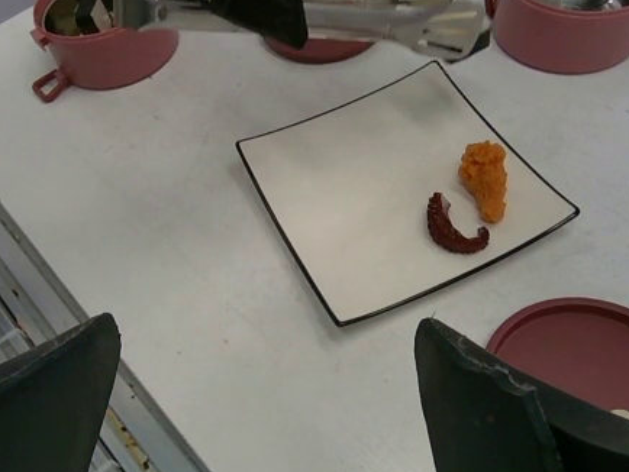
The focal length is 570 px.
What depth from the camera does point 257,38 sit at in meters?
0.655

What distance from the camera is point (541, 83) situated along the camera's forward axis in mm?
573

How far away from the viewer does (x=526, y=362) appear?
1.331 feet

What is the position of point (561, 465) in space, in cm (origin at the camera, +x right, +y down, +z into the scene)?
(3.1, 2.9, 7.1)

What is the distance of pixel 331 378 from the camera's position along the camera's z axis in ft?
1.357

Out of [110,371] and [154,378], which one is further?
[154,378]

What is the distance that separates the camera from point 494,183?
45.9 centimetres

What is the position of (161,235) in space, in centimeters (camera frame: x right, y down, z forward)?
(-13.7, -0.1, 50.4)

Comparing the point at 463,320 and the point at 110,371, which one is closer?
the point at 110,371

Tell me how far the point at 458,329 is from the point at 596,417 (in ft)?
1.164

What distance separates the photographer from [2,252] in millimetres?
517

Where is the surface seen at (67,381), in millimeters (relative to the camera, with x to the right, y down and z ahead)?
(-51, 30, 112)

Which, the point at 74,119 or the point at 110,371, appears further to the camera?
the point at 74,119

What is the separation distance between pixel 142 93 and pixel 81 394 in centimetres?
55.1

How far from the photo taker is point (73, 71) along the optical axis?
2.011ft

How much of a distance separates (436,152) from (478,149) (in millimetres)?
54

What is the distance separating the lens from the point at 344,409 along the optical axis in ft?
1.311

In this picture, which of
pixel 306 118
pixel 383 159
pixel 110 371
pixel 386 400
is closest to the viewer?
pixel 110 371

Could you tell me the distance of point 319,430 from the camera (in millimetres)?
392

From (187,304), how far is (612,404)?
0.320 meters

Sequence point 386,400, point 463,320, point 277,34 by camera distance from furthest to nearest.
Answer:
point 463,320 > point 386,400 > point 277,34

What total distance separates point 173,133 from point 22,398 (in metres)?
0.512

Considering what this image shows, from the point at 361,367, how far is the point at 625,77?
1.297 ft
